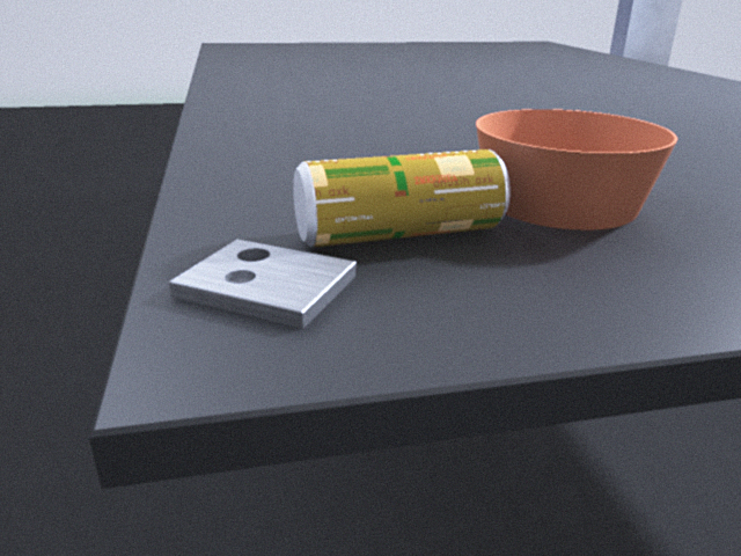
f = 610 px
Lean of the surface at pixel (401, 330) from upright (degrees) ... 90°
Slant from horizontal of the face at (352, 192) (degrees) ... 60°
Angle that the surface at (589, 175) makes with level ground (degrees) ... 77°
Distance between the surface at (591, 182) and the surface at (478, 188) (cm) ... 7.8 cm
